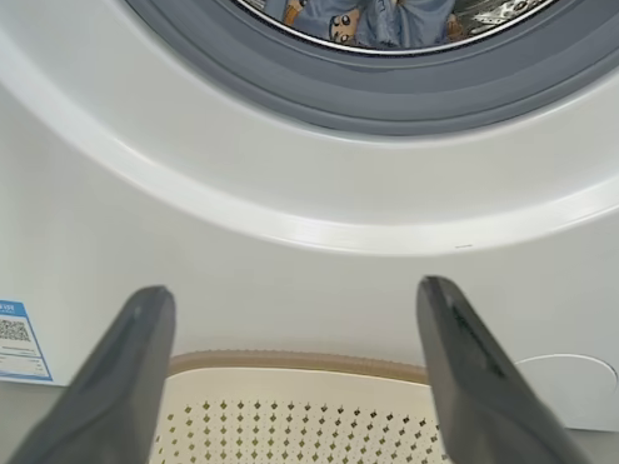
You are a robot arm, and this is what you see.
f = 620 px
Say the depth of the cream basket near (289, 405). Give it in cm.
About 44.3 cm.
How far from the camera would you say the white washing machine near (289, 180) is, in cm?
About 35.9 cm.
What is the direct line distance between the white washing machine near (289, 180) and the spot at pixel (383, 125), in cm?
About 6.5 cm.
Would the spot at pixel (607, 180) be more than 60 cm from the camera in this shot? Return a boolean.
False
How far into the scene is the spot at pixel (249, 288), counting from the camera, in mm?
About 402 mm.
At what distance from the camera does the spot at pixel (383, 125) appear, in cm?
About 33.2 cm.
